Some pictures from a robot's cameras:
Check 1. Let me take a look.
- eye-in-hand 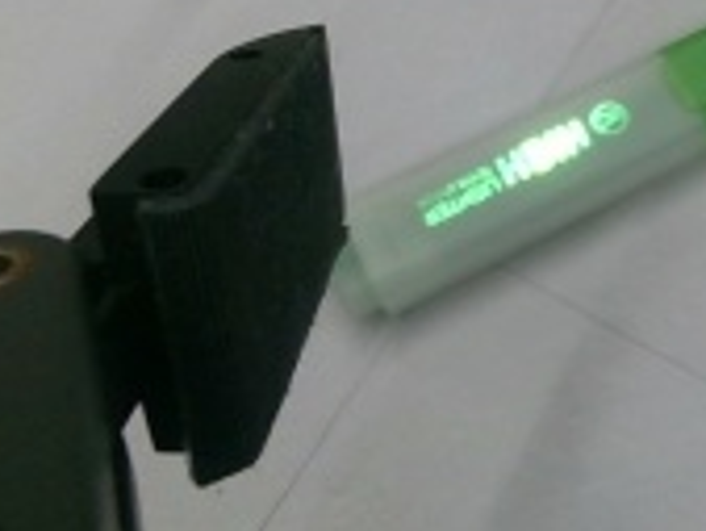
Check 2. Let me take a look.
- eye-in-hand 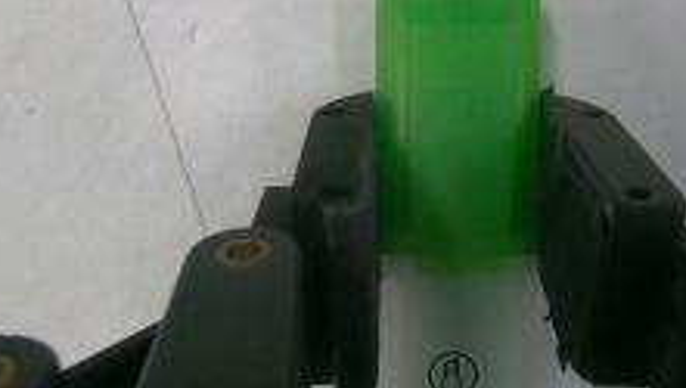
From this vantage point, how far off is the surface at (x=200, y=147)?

11.5 cm.

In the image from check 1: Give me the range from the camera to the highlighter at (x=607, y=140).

17.7 cm.

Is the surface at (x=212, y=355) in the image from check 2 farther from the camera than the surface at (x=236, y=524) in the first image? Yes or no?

No.

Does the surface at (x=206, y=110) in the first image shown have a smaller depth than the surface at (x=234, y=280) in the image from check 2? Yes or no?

No.

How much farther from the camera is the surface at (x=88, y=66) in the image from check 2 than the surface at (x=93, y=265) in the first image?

2.9 cm.

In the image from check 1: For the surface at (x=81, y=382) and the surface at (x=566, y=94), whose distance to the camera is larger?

The surface at (x=566, y=94).

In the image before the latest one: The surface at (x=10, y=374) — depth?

7.2 cm.

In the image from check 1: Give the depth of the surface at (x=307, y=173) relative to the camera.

10.6 cm.

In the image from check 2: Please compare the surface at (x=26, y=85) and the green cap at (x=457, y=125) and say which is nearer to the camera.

The green cap at (x=457, y=125).

